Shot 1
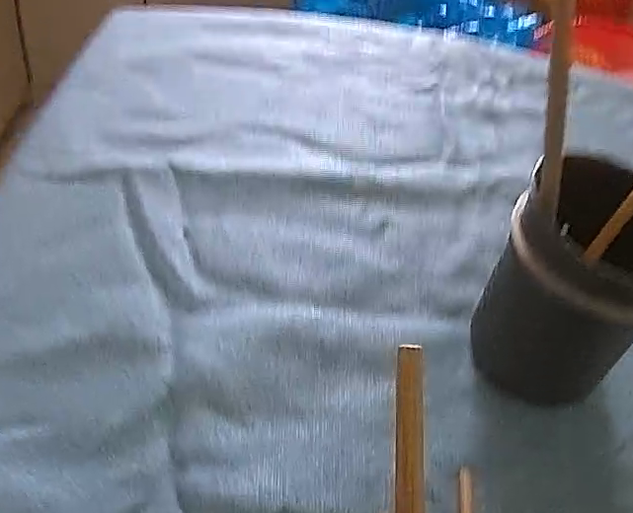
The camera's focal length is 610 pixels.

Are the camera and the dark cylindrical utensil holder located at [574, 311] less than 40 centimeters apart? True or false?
True.
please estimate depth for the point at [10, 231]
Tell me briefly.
Maybe 32.6 centimeters.
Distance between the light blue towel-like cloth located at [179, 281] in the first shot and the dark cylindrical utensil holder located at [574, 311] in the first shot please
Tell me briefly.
I get 19.3 centimeters.
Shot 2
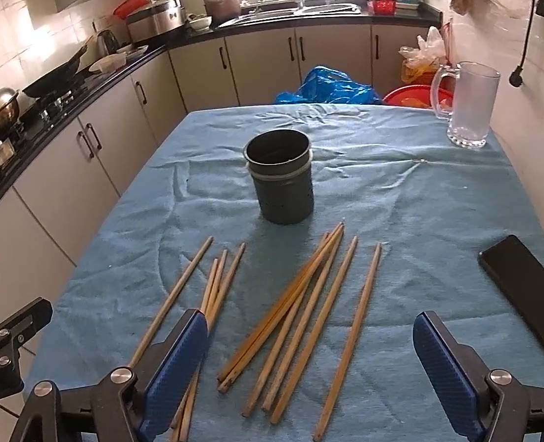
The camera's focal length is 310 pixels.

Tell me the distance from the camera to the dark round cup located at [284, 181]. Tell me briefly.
Its depth is about 35.2 centimeters.
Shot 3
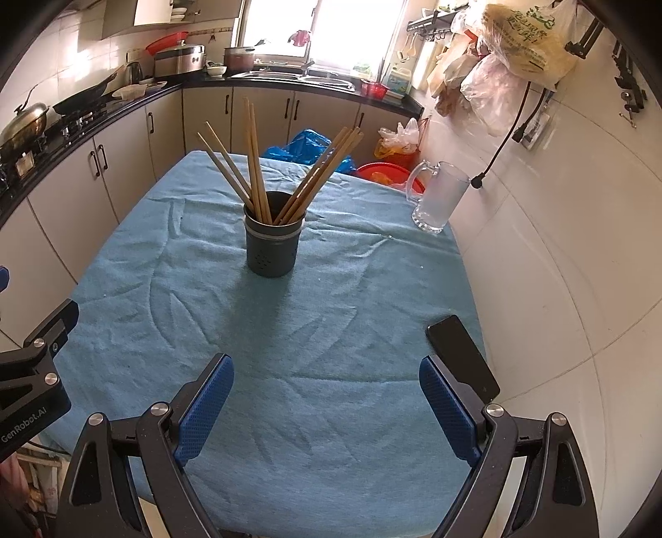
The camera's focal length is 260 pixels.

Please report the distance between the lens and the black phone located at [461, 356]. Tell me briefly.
35.1 centimeters or so.
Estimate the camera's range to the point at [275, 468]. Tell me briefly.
Roughly 22.1 centimeters.
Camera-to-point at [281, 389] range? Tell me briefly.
Around 28.1 centimeters.
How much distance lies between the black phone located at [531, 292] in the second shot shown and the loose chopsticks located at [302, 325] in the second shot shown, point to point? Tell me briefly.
About 27.7 centimeters apart.
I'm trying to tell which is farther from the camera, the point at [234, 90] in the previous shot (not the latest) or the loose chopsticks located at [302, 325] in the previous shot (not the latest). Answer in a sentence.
My answer is the point at [234, 90] in the previous shot (not the latest).
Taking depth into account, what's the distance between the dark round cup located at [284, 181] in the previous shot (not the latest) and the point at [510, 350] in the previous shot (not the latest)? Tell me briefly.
Close to 32.3 centimeters.
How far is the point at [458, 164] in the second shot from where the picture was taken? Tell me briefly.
About 43.5 centimeters from the camera.
